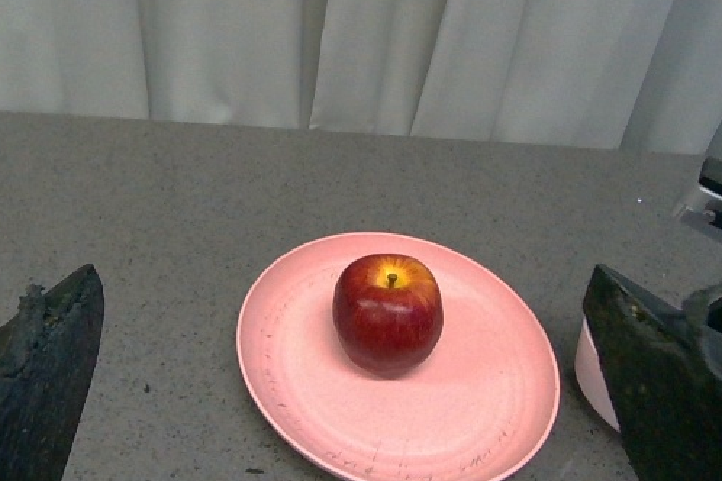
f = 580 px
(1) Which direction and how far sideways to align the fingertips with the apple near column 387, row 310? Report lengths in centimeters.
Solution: 5.7 right
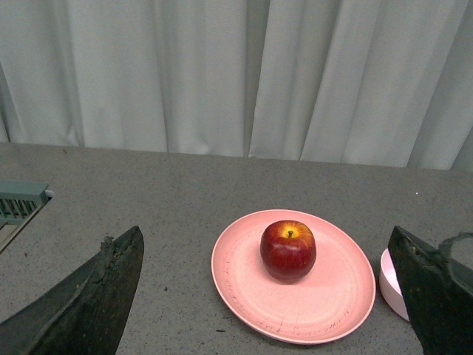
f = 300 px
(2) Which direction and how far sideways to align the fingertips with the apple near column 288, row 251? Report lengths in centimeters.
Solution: 5.8 right
